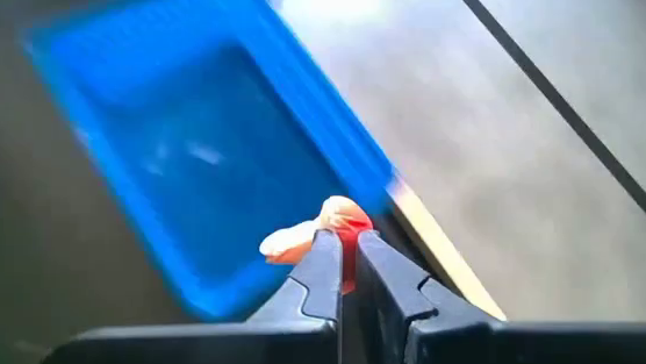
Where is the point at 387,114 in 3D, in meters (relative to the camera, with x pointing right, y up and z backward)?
(0.214, 0.224, -1.262)

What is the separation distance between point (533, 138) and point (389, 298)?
4.976 ft

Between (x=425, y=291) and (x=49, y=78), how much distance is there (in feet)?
0.628

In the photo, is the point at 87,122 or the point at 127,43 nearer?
the point at 87,122

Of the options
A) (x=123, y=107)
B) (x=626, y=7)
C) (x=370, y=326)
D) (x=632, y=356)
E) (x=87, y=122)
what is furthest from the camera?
(x=626, y=7)

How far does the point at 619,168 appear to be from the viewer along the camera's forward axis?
4.680ft

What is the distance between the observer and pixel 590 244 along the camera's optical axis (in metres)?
1.280

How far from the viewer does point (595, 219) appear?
4.329 feet

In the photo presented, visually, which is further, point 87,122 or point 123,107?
point 123,107

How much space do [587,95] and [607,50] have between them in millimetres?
305

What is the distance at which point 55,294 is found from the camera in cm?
19.0

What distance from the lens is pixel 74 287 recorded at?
19.3 centimetres

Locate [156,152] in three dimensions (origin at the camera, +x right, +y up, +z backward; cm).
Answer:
(-9.8, 1.7, -22.1)

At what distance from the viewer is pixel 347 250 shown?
0.095 metres

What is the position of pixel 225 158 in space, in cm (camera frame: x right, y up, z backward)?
(-5.9, 1.4, -22.9)

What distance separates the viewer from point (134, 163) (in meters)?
0.216

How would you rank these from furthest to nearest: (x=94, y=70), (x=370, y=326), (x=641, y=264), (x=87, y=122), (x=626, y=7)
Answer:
(x=626, y=7) → (x=641, y=264) → (x=94, y=70) → (x=87, y=122) → (x=370, y=326)

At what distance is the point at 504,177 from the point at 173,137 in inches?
50.25

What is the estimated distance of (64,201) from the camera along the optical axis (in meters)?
0.205

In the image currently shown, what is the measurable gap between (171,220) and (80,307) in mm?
62

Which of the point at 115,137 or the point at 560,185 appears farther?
the point at 560,185

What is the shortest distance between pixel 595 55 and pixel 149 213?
1.985m

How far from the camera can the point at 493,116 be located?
4.473 feet
